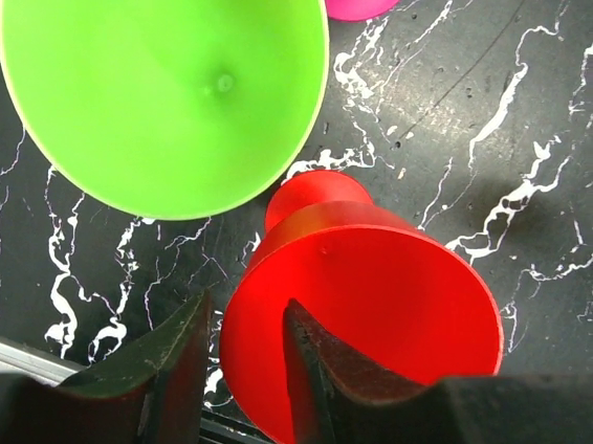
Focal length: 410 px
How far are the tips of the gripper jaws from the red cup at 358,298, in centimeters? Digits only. 6.5
